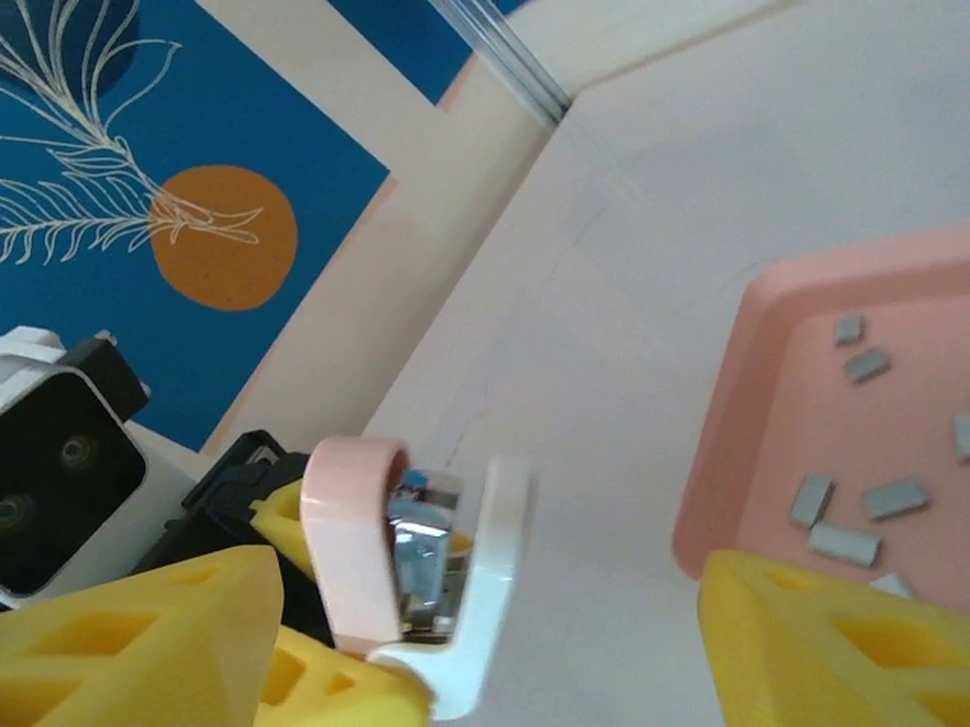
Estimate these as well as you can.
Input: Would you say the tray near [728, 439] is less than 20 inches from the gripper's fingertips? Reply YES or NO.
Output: YES
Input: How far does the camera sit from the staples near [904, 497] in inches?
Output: 9.8 inches
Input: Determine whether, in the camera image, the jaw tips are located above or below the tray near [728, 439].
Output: below
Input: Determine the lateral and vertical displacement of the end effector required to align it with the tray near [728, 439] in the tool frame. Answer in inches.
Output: right: 4.8 inches and down: 3.9 inches
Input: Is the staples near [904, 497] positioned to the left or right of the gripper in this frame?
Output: right
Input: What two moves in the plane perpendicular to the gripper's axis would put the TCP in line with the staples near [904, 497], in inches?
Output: right: 6.9 inches and down: 3.6 inches
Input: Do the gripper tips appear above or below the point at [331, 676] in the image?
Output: above
